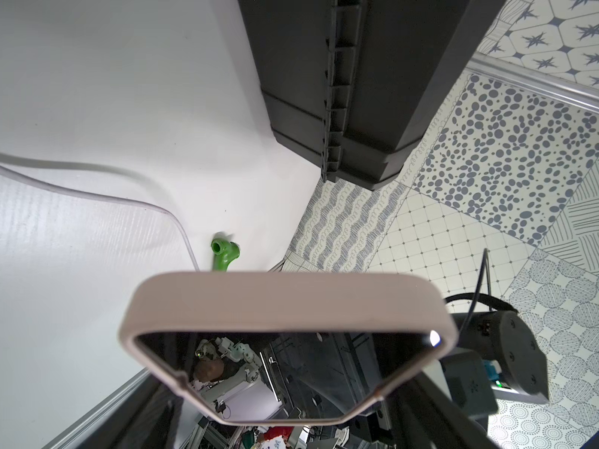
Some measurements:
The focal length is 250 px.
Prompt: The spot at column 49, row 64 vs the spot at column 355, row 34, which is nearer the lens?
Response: The spot at column 49, row 64.

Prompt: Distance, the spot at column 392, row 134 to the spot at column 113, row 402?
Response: Approx. 0.433m.

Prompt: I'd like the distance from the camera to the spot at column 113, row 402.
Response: Approx. 0.307m.

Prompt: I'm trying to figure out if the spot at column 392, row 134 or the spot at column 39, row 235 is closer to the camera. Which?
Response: The spot at column 39, row 235.

